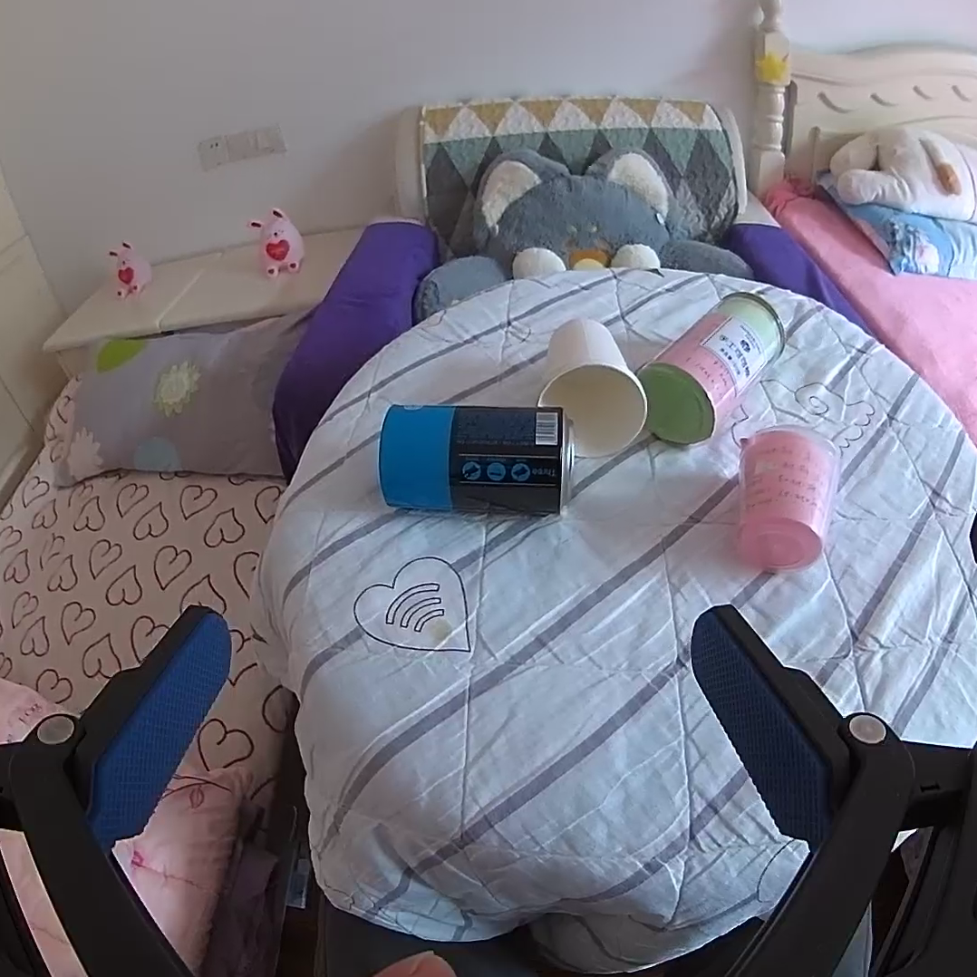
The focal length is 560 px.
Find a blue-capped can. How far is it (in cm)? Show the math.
Pixel: (441, 456)
Edge pixels: (379, 458), (572, 461)
Size in the image = √((572 - 379)² + (461 - 458)²) = 193 px
Physical size ≈ 11.3 cm
Distance = focal length · physical size / size in the image = 560 · 11.3 / 193 = 32.8 cm
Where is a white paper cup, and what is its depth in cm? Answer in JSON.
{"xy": [593, 382], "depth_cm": 35.1}
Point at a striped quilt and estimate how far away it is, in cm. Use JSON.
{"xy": [527, 759], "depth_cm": 24.1}
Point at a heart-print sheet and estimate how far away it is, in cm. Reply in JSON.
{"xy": [84, 575], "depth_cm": 90.9}
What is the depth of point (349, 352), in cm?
79.0
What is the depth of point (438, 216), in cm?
111.7
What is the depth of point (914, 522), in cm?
29.2
